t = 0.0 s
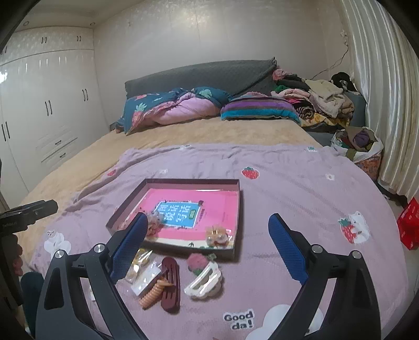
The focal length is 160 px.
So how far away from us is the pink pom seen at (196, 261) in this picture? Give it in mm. Measured from the camera, the pink pom seen at (196, 261) is 247 millimeters away.
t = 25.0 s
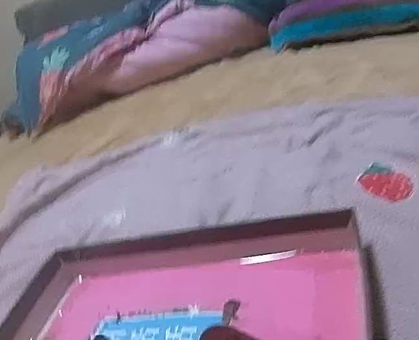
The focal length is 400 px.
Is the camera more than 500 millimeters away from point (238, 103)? Yes
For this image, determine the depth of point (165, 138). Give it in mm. The range from the camera to point (165, 138) is 655 millimeters.
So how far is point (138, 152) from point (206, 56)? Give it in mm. The actual distance between point (138, 152) and point (206, 56) is close to 697 millimeters.
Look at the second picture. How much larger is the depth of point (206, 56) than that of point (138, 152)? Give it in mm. Point (206, 56) is more remote from the camera than point (138, 152) by 600 millimeters.
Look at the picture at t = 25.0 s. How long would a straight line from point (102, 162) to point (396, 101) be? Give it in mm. As the crow flies, point (102, 162) to point (396, 101) is 473 millimeters.
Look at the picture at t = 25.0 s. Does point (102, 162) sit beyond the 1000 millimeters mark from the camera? No
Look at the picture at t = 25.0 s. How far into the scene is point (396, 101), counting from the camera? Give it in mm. The z-distance from the camera to point (396, 101) is 531 millimeters.
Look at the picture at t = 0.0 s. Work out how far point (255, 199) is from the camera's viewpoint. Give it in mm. Point (255, 199) sits 398 millimeters from the camera.
